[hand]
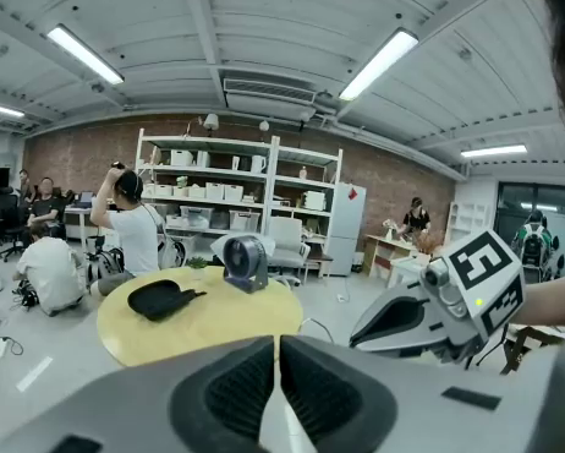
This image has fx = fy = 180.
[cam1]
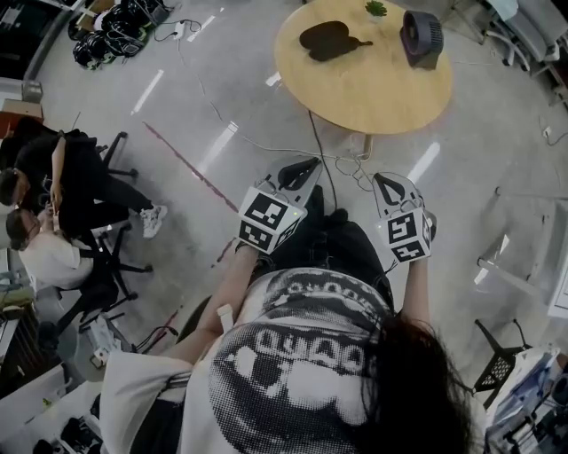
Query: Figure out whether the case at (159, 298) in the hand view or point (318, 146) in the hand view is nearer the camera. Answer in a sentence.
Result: From the camera's viewpoint, the closer of point (318, 146) in the hand view and the case at (159, 298) in the hand view is the case at (159, 298) in the hand view.
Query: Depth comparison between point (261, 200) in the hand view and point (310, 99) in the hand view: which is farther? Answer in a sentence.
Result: Between point (261, 200) in the hand view and point (310, 99) in the hand view, the one lying at greater depth is point (261, 200) in the hand view.
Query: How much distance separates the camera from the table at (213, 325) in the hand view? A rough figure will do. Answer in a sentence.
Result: The distance between the lens and the table at (213, 325) in the hand view is 0.4 m.
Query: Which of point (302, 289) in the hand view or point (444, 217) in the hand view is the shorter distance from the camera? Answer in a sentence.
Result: Of point (302, 289) in the hand view and point (444, 217) in the hand view, nearest the camera position is point (302, 289) in the hand view.
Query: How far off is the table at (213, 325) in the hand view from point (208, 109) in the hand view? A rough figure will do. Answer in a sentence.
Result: The distance of point (208, 109) in the hand view from the table at (213, 325) in the hand view is about 3.3 m.
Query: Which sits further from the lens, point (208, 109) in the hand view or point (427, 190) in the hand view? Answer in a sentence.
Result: Of point (427, 190) in the hand view and point (208, 109) in the hand view, the one with the larger depth is point (427, 190) in the hand view.
